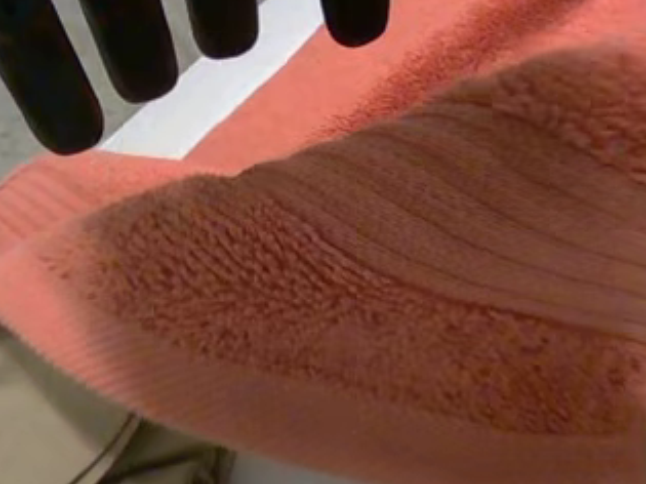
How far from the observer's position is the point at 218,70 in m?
0.572

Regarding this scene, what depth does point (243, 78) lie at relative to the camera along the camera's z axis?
1.692ft

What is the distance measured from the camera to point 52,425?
216 millimetres

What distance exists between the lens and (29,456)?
21.2cm

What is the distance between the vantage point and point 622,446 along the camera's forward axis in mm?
149

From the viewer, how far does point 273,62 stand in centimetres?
50.0

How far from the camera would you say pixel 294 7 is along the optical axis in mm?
583

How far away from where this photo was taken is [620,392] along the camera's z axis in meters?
0.154

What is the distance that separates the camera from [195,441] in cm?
21.3

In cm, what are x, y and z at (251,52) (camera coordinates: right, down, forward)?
(-4.8, -12.9, 55.6)

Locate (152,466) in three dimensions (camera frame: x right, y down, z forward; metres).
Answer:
(-0.044, 0.059, 0.210)
